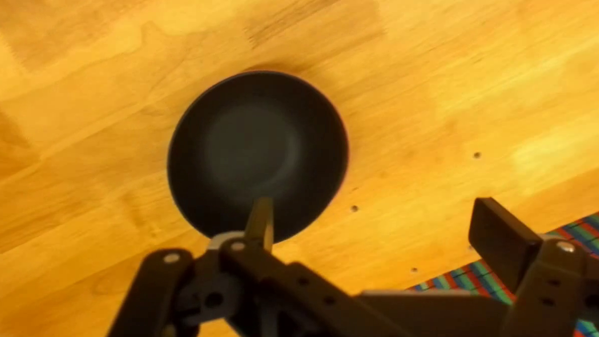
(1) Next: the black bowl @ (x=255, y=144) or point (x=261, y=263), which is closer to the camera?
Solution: point (x=261, y=263)
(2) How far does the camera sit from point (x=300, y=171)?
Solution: about 41.8 centimeters
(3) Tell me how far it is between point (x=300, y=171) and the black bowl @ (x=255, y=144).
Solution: about 5.8 centimeters
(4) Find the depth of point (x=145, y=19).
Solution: about 37.2 centimeters
